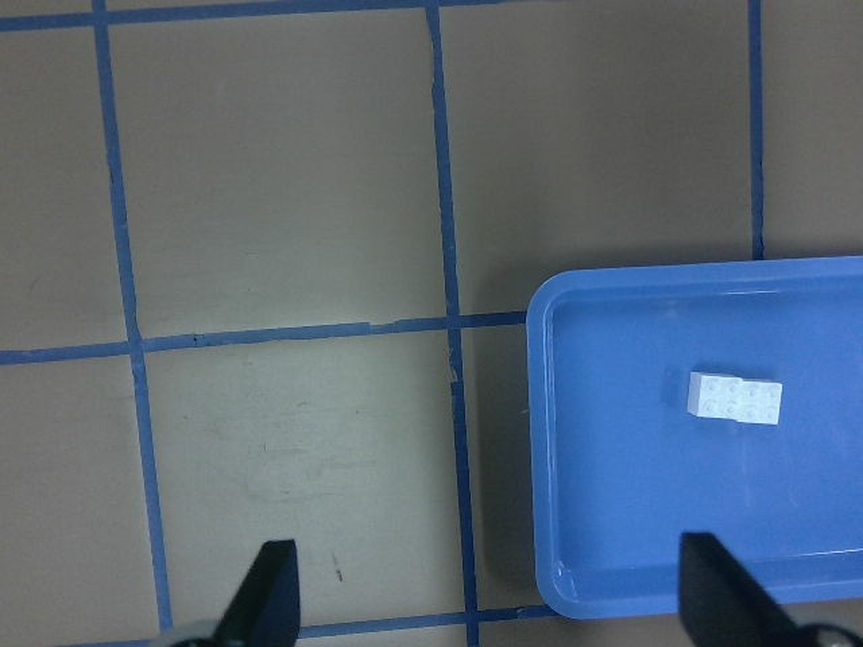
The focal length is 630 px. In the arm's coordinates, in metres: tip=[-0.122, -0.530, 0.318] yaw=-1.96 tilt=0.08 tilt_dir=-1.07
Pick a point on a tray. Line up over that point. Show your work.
Tray: pixel (634, 472)
Going straight down, the gripper lands at: (432, 380)
Offset right in the picture: about 0.158 m
Offset up in the picture: about -0.078 m
Picture right, in the arm's axes = (cos(yaw), sin(yaw)) = (cos(-1.96), sin(-1.96)) = (-0.379, -0.925)
Picture up, in the arm's axes = (-sin(yaw), cos(yaw)) = (0.925, -0.379)
Move = offset right * picture right + offset up * picture up = 0.158 * (-0.379, -0.925) + (-0.078) * (0.925, -0.379) = (-0.132, -0.117) m
Target = tip + move = (-0.122, -0.530) + (-0.132, -0.117) = (-0.254, -0.647) m
Distance to move = sqrt((-0.132)^2 + (-0.117)^2) = 0.176 m
Already lined up (within 0.02 m)? 0.176 >= 0.02, so no
